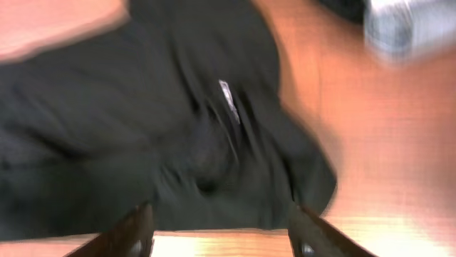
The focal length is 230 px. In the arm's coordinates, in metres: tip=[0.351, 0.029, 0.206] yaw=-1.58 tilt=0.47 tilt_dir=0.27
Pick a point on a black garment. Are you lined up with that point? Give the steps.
Black garment: pixel (125, 133)
Where the gripper would land: (249, 158)
Error right in the image: about -0.177 m
Error up in the image: about 0.032 m
Image right, in the arm's axes = (cos(yaw), sin(yaw)) = (cos(-1.58), sin(-1.58)) = (-0.009, -1.000)
Image up, in the arm's axes = (-sin(yaw), cos(yaw)) = (1.000, -0.009)
Move = error right * image right + error up * image up = -0.177 * (-0.009, -1.000) + 0.032 * (1.000, -0.009) = (0.034, 0.177) m
Target = tip + move = (0.351, 0.029) + (0.034, 0.177) = (0.385, 0.206) m
Length of the move = sqrt(0.034^2 + 0.177^2) = 0.180 m
Lined up (within 0.02 m)? 0.180 >= 0.02, so no
